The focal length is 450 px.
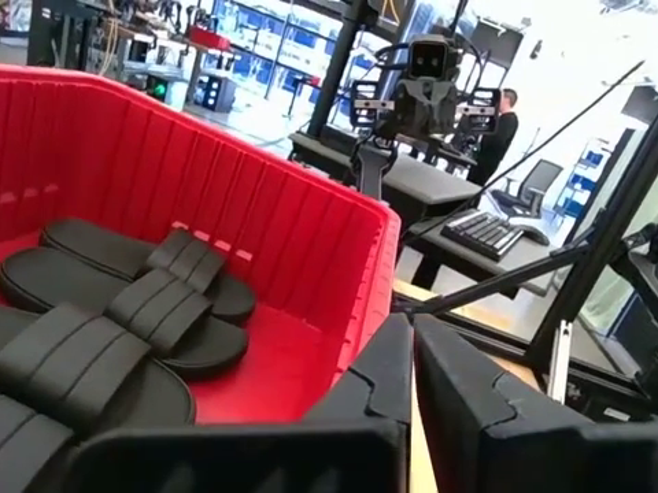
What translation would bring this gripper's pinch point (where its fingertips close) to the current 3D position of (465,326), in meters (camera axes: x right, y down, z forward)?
(0.229, 0.126, 0.680)

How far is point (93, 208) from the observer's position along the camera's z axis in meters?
0.635

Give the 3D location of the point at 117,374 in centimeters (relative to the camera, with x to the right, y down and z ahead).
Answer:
(-17.0, 10.3, 37.2)

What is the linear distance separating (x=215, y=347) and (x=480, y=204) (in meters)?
1.320

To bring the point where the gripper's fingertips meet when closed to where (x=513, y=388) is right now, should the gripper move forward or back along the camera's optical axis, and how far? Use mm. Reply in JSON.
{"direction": "back", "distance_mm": 42}

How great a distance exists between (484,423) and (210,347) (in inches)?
18.32

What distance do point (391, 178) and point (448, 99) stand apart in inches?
24.16

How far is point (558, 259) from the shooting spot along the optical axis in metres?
0.682

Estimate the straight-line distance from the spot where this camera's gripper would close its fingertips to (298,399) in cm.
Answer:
41.9

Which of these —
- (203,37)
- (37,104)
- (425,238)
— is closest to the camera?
(37,104)

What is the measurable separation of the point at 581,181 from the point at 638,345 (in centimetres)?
266.0

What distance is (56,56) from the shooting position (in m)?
4.106

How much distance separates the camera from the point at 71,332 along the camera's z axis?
38.1 centimetres

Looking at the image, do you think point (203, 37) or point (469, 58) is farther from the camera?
point (203, 37)

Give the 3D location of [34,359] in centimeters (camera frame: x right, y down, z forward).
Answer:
(-21.6, 8.4, 34.6)

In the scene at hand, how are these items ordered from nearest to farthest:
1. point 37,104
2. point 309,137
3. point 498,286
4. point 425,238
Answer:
point 37,104 → point 498,286 → point 425,238 → point 309,137

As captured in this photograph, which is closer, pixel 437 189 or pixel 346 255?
pixel 346 255

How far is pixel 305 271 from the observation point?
2.028 feet

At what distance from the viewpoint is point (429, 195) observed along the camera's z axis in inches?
43.73

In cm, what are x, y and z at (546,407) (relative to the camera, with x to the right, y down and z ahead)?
(3.1, 2.3, 6.0)

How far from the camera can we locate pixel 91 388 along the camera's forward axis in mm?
353

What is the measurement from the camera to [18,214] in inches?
21.56

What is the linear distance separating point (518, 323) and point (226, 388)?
0.637m

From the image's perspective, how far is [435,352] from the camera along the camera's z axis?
8.2 cm

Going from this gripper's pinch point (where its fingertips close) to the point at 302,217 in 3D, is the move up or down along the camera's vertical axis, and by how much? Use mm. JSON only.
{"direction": "up", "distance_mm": 59}

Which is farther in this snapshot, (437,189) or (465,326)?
(437,189)

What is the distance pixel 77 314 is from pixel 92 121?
0.298m
